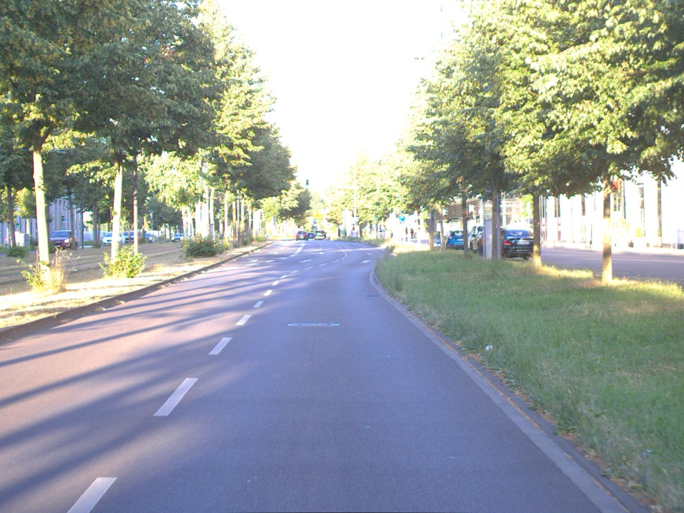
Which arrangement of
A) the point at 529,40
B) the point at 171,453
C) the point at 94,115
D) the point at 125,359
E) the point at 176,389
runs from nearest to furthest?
the point at 171,453
the point at 176,389
the point at 125,359
the point at 529,40
the point at 94,115

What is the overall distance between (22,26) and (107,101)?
925cm

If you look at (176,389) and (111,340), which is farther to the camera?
(111,340)

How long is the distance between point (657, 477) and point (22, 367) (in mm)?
10211

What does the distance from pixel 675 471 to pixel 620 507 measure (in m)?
0.63

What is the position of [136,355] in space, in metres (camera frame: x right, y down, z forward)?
(-2.66, 1.27, 18.97)

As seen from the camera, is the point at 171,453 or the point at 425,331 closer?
the point at 171,453

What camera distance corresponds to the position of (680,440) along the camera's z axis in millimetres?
9896

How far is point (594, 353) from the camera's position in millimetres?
16039

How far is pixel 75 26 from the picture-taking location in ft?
73.4

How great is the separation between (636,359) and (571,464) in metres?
5.98

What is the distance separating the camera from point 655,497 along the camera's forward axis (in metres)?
8.36

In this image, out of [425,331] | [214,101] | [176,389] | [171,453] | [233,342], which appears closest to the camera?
[171,453]

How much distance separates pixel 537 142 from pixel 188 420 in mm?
19830

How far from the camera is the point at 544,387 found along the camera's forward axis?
1325cm

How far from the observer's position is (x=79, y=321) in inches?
993

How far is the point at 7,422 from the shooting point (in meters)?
12.2

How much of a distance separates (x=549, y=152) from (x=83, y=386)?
19795 mm

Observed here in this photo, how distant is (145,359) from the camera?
59.9 feet

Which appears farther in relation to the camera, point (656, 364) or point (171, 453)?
point (656, 364)

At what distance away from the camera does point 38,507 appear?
8.35m

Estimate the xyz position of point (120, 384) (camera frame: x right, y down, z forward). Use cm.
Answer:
(-229, 131, 1512)

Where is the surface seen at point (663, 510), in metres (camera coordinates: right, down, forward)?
(1.76, 1.38, 8.00)
